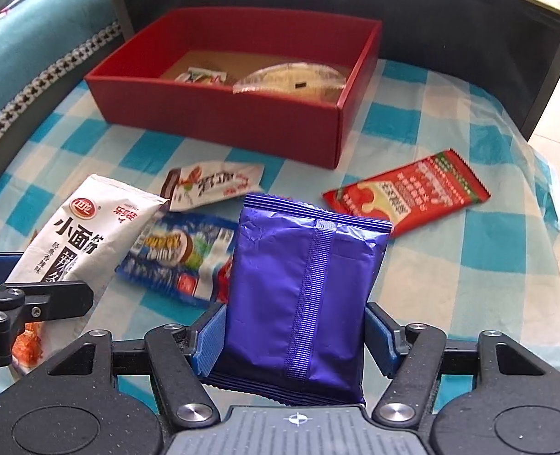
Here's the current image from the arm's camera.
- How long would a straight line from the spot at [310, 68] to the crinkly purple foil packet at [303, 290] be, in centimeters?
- 19.9 centimeters.
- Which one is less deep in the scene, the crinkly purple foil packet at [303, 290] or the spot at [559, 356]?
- The crinkly purple foil packet at [303, 290].
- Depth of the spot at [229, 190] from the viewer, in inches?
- 10.6 inches.
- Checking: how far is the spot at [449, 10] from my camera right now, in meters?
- 0.296 meters.
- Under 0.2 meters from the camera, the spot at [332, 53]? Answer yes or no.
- No.
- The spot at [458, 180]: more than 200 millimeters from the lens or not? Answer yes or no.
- Yes.
